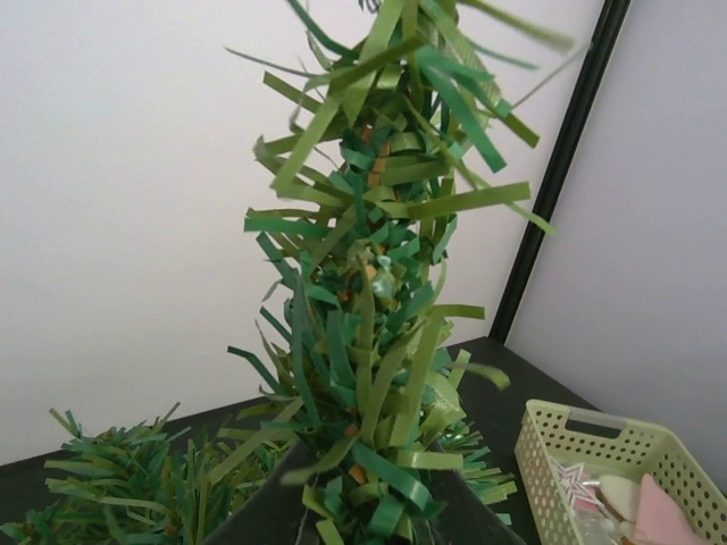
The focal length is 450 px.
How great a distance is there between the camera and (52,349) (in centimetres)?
46.2

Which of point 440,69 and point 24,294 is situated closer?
point 440,69

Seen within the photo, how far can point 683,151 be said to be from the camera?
69.0 centimetres

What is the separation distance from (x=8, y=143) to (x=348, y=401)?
0.435 m

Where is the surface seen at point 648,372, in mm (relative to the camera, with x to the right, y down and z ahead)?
(485, 166, 754)

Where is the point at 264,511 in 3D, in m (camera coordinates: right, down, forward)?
(-0.012, 0.029, 0.054)

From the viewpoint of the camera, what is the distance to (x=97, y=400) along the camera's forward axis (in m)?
0.515

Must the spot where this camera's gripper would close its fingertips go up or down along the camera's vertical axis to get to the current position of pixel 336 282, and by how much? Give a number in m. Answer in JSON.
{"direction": "up", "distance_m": 0.032}

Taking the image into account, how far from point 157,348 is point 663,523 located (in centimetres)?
63.6

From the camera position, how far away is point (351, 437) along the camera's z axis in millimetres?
77

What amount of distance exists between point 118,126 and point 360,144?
41.2 centimetres

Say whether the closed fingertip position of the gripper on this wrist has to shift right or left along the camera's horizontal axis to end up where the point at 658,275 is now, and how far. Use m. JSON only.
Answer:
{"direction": "right", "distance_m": 0.488}

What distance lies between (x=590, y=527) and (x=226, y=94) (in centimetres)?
64.5

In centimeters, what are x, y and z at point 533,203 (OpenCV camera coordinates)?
(33.1, -14.1, 87.1)

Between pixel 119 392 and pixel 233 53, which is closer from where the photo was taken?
pixel 233 53

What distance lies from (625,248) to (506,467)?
43.7 centimetres

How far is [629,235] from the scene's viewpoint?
76.3cm

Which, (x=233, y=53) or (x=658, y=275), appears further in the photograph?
(x=658, y=275)

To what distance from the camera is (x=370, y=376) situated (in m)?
0.079

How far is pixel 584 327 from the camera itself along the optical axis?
0.838 metres

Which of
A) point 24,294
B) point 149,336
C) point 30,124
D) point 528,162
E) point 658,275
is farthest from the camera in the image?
point 528,162

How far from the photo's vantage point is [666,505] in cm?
54.0

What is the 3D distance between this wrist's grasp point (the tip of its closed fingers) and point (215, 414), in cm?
56.9

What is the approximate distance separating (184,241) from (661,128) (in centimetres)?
74.2

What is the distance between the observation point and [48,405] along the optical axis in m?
0.484

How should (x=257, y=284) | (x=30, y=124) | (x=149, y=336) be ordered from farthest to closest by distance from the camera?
(x=257, y=284)
(x=149, y=336)
(x=30, y=124)

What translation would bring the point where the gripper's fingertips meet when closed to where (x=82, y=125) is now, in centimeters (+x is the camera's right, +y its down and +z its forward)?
(-25.3, -16.7, 29.7)
